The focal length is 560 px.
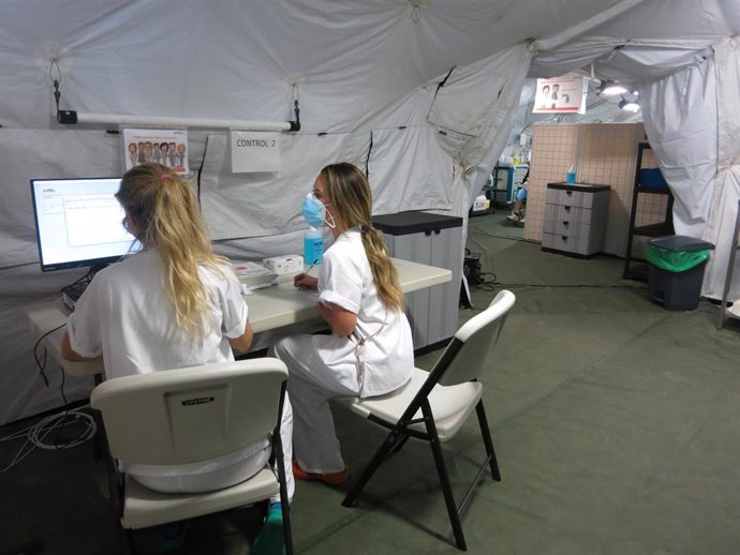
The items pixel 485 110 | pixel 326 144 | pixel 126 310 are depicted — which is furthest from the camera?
pixel 485 110

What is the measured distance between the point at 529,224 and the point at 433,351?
3.67 metres

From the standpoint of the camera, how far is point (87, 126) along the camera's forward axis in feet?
7.54

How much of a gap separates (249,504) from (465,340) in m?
0.72

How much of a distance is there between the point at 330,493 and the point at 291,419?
510 millimetres

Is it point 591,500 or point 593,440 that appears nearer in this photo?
point 591,500

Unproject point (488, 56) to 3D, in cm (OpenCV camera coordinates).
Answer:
(77, -145, 364)

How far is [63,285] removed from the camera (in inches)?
94.3

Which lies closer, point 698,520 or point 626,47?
point 698,520

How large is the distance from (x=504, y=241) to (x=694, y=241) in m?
2.67

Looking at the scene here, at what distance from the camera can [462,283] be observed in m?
4.17

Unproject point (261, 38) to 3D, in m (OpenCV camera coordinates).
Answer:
(-0.48, -1.06, 2.45)

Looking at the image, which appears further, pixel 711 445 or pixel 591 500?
pixel 711 445

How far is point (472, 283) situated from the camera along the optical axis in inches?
191

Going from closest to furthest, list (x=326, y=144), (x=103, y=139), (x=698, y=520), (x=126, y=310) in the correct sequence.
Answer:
1. (x=126, y=310)
2. (x=698, y=520)
3. (x=103, y=139)
4. (x=326, y=144)

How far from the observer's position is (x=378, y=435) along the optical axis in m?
2.50

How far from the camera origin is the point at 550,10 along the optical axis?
133 inches

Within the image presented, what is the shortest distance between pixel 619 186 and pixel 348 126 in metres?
3.77

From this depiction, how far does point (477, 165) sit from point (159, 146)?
7.61ft

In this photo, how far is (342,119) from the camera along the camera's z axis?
3119 mm

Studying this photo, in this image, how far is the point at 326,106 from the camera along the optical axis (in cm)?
301

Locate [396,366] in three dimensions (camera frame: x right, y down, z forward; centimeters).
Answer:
(9, 31, 191)

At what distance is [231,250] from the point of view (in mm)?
2879
